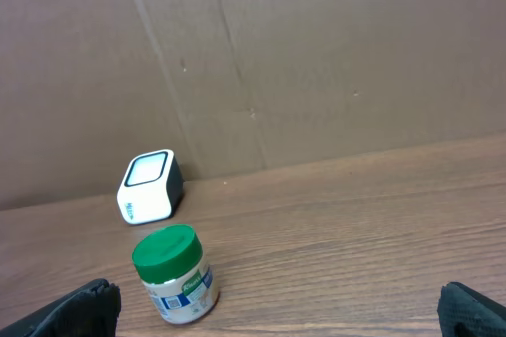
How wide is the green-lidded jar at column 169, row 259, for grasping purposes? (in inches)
2.4in

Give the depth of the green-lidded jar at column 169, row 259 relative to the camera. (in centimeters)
30.2cm

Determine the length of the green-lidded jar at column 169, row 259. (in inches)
3.9in

